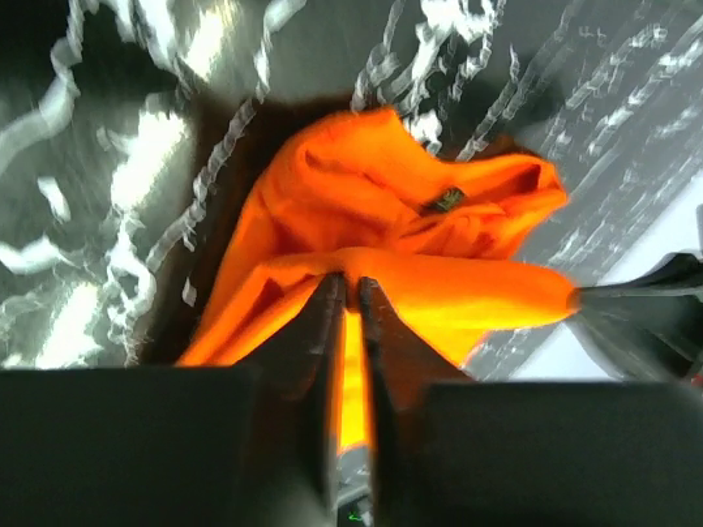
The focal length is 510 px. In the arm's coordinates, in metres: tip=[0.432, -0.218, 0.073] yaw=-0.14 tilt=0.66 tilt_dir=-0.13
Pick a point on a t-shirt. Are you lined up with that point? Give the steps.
T-shirt: pixel (371, 195)
Spot straight below the gripper: (263, 184)
Error right in the image ≈ 0.038 m
Error up in the image ≈ -0.019 m
Image right, in the arm's axes = (cos(yaw), sin(yaw)) = (cos(-0.14), sin(-0.14)) = (0.990, -0.140)
Image up, in the arm's axes = (-sin(yaw), cos(yaw)) = (0.140, 0.990)
Move = error right · image right + error up · image up = 0.038 · (0.990, -0.140) + (-0.019) · (0.140, 0.990) = (0.035, -0.024) m
Goal = tip + move = (0.432, -0.218) + (0.035, -0.024) = (0.467, -0.242) m
Length of the move = √(0.035² + (-0.024)²) = 0.042 m
Lined up (within 0.02 m)? 0.042 ≥ 0.02, so no
